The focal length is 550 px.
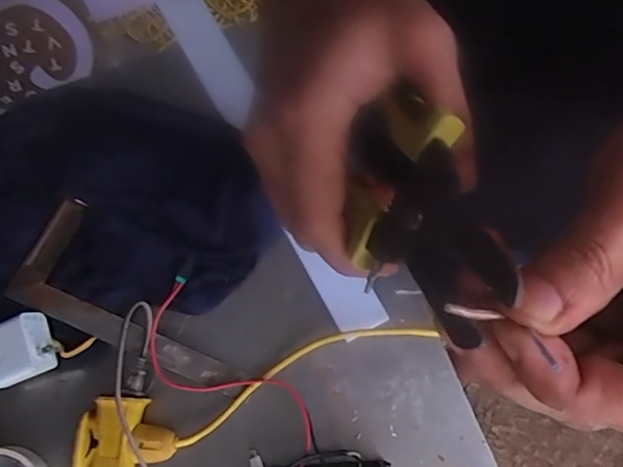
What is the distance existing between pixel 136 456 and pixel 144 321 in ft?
0.404

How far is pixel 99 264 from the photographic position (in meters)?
0.547

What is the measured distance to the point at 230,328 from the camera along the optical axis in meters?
0.557

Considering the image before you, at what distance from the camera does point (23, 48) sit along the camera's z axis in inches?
51.57

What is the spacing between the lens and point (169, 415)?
20.98 inches

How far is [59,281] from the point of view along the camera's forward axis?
54.2cm

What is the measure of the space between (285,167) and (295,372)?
0.360 m

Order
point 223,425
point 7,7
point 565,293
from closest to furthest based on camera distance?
point 565,293, point 223,425, point 7,7

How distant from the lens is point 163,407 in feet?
1.756

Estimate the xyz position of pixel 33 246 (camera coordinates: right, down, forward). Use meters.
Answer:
(-0.277, 0.014, 0.557)

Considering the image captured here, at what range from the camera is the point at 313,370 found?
54.0 centimetres

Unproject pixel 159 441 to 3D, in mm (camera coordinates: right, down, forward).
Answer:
(-138, 190, 502)

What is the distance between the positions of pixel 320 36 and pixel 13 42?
1332 millimetres

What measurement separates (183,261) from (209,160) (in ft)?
0.349

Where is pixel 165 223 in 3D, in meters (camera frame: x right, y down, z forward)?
(-0.147, -0.010, 0.560)

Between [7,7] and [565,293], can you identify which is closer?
[565,293]

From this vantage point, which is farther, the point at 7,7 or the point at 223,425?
the point at 7,7

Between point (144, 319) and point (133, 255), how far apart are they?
0.065 metres

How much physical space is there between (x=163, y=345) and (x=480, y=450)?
32.3 cm

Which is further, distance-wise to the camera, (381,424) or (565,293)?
(381,424)

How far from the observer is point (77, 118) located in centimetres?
62.7

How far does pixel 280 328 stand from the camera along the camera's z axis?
21.71 inches

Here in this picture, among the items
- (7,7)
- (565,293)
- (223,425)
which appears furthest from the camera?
(7,7)
